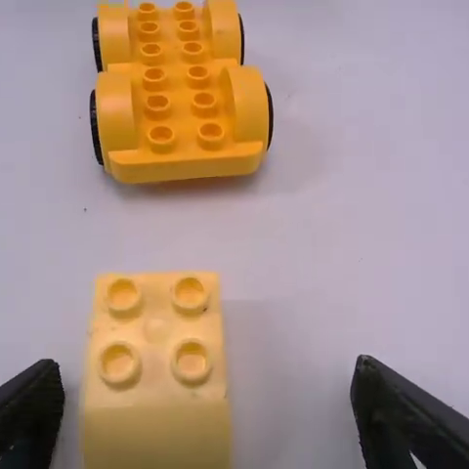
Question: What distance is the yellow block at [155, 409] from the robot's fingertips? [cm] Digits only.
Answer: 1.9

